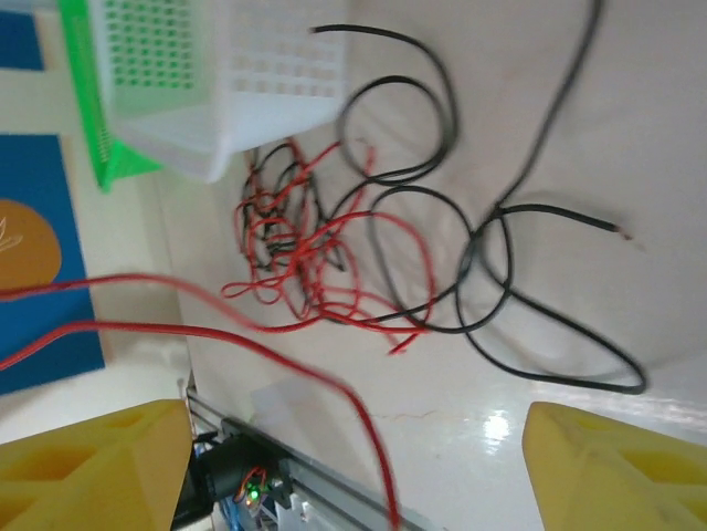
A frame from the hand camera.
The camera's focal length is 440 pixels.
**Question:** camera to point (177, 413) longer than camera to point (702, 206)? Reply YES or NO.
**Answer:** NO

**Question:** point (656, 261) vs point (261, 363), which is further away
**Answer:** point (261, 363)

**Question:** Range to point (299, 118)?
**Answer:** 26.8cm

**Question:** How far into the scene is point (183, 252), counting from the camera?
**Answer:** 69.4cm

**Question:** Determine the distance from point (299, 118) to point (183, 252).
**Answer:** 49.3cm

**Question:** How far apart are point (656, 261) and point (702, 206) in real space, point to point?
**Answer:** 2.4cm

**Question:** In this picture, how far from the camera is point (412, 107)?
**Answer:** 25.0cm

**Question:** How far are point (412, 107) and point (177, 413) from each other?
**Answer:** 21.4cm

